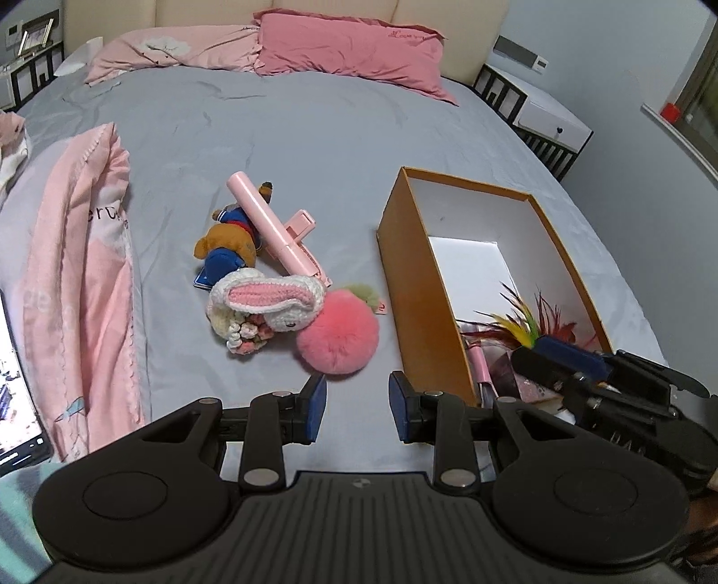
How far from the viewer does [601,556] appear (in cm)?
3.8

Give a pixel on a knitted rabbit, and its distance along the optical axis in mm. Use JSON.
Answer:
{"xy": [265, 298], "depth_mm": 281}

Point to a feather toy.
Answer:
(523, 325)

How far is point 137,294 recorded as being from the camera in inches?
12.73

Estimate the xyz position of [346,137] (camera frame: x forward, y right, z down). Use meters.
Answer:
(0.611, -0.032, -0.364)

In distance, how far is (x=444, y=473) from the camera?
0.230 feet

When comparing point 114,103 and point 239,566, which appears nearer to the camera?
point 239,566

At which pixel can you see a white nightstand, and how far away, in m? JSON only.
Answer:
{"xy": [547, 121], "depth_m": 1.019}

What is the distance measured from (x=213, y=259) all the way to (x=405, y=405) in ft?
0.918

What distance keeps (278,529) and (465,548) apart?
3.4 cm

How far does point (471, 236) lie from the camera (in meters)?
0.511

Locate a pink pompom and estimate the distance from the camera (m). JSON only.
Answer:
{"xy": [339, 338], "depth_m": 0.314}

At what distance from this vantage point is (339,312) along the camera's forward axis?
31.8cm

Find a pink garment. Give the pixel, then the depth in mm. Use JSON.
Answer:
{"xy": [76, 279], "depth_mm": 238}

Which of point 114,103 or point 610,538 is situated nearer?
point 610,538

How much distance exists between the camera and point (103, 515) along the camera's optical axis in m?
0.046

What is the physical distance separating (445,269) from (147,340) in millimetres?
387

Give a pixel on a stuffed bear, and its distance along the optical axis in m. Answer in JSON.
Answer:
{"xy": [229, 245], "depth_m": 0.337}

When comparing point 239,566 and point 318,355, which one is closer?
point 239,566

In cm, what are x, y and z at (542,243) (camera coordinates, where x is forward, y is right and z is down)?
(43.8, 26.1, -11.2)

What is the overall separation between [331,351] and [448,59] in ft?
4.389

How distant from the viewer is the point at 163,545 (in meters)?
0.044

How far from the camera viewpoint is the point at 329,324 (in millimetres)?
314
